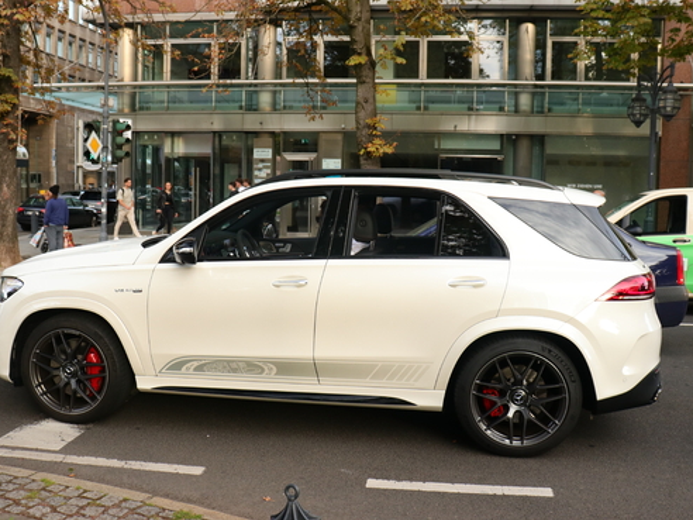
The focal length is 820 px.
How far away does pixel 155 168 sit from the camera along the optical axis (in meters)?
26.8

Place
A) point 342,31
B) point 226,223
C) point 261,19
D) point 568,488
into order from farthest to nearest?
point 342,31
point 261,19
point 226,223
point 568,488

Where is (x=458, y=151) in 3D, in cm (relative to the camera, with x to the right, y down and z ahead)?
(340, -330, 2490)

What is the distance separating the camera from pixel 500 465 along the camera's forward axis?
5.07m

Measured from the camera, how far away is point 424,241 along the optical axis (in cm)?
532

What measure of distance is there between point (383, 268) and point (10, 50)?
14243 millimetres

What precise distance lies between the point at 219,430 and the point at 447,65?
2108 centimetres

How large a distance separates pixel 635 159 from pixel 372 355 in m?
21.7

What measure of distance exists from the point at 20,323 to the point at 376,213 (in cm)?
259

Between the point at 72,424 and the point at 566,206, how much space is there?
12.1 ft

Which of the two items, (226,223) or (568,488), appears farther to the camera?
(226,223)

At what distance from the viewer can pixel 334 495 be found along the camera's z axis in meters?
4.54

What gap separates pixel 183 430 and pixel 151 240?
139 centimetres

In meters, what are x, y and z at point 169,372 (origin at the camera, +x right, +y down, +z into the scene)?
(-1.19, 0.76, 5.50)

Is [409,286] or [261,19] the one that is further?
[261,19]

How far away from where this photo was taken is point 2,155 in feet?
55.5

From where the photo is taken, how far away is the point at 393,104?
2481 cm

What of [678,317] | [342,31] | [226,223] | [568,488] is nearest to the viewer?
[568,488]

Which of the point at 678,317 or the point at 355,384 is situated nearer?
the point at 355,384

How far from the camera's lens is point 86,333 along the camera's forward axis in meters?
5.54

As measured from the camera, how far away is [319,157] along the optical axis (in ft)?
84.2

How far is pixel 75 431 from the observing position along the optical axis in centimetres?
555

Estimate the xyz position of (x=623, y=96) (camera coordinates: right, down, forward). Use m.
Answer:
(8.19, -4.84, 24.27)
